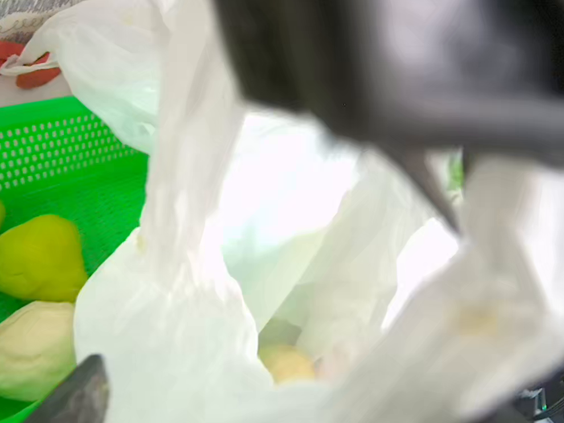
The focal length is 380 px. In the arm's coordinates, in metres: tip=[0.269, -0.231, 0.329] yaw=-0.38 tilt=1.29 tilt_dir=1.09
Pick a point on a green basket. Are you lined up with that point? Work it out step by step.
Green basket: at (44, 154)
Spot straight below the gripper: below the image
Error right in the image: about -0.169 m
Error up in the image: about 0.267 m
Image right, in the arm's axes = (cos(yaw), sin(yaw)) = (cos(-0.38), sin(-0.38)) = (0.929, -0.371)
Image up, in the arm's axes = (-sin(yaw), cos(yaw)) = (0.371, 0.929)
Move = error right * image right + error up * image up = -0.169 * (0.929, -0.371) + 0.267 * (0.371, 0.929) = (-0.058, 0.311) m
Goal = tip + move = (0.269, -0.231) + (-0.058, 0.311) = (0.211, 0.080) m
Length of the move = sqrt((-0.058)^2 + 0.311^2) = 0.316 m
Lined up (within 0.02 m)? 0.316 >= 0.02, so no
